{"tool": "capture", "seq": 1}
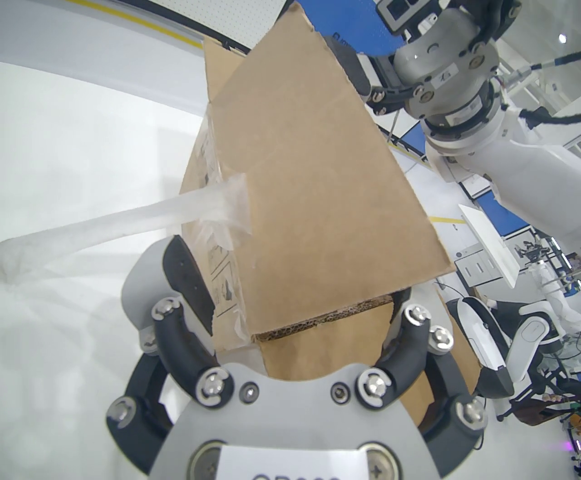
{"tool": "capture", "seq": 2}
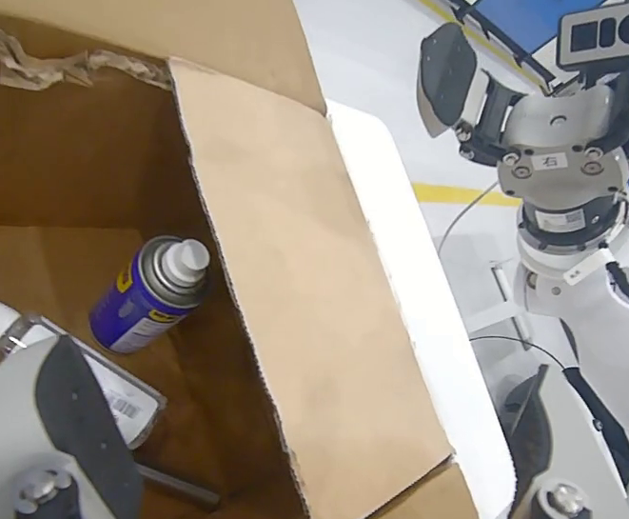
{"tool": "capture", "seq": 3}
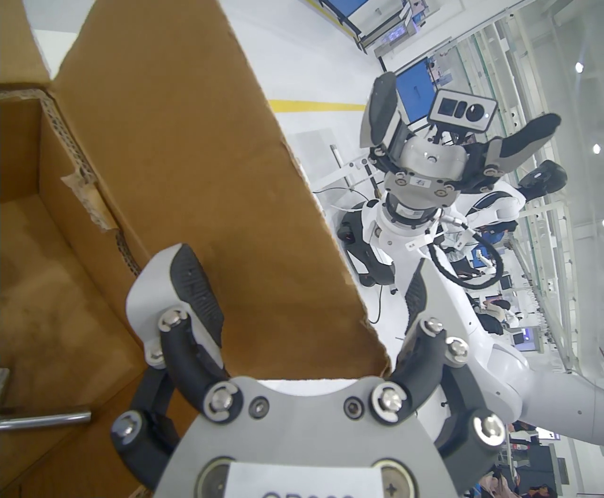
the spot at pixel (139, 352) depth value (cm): 24.5
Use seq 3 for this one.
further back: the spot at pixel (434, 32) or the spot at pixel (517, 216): spot at pixel (434, 32)
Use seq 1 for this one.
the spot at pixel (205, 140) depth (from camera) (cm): 21.7
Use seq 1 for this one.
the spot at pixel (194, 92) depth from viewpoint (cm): 139.2
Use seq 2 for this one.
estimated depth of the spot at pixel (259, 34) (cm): 29.4
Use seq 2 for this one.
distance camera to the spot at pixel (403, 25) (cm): 290.7
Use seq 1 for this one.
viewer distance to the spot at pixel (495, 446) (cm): 146.6
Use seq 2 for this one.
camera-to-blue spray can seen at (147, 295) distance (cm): 24.5
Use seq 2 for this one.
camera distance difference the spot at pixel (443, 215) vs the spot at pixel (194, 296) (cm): 200.9
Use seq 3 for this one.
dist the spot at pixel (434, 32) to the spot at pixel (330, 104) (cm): 461.8
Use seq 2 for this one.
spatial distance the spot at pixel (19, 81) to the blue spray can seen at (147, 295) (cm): 10.9
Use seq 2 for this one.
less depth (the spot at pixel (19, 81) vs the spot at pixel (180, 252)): spot at pixel (19, 81)
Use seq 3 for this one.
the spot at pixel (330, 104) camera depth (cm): 242.8
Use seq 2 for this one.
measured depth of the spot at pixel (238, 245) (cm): 21.2
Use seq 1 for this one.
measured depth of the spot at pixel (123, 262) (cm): 24.9
